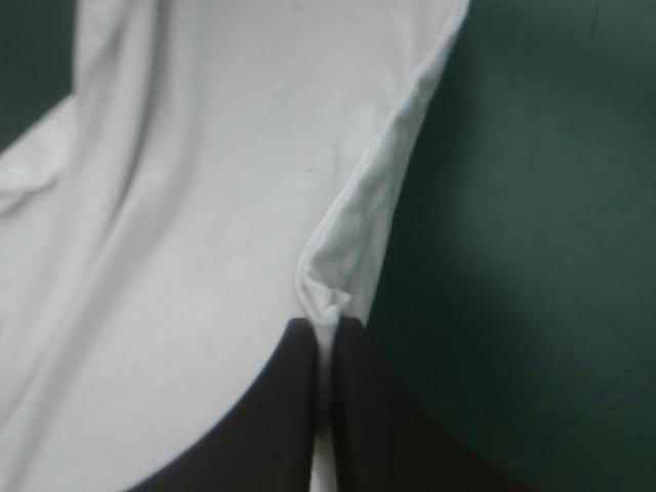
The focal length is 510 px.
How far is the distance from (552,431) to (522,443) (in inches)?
0.76

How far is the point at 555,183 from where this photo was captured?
293mm

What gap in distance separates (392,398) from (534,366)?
0.237 m

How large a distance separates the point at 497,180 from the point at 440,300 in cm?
7.9

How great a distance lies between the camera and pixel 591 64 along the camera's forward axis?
0.957ft

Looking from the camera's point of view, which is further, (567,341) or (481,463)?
(567,341)

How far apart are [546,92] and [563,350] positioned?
14.7 cm

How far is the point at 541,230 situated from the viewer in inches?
11.54

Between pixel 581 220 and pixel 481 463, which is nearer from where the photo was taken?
pixel 481 463

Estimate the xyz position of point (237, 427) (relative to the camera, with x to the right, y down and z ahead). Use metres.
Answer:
(-0.012, 0.030, 0.073)

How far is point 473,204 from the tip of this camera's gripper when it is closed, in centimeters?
20.9

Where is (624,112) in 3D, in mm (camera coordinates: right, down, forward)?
(168, -61, 286)

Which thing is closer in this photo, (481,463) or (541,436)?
(481,463)

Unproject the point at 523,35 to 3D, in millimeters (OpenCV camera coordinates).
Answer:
(118, -110, 303)

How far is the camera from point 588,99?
29.1cm

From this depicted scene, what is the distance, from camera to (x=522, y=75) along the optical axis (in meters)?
0.302

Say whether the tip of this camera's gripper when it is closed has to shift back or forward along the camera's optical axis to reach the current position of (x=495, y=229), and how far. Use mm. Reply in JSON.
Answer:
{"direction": "forward", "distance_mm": 181}

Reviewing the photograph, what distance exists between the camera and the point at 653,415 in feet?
0.889

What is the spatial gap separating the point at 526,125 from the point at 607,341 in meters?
0.129

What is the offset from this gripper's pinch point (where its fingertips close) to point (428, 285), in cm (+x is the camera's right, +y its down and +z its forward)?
(6.2, 0.7, 18.5)

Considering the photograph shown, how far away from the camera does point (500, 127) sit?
0.996ft

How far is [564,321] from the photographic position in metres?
0.285

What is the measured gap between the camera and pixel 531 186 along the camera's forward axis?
296mm

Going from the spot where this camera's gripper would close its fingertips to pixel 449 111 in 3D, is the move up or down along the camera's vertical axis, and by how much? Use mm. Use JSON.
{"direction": "up", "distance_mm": 99}
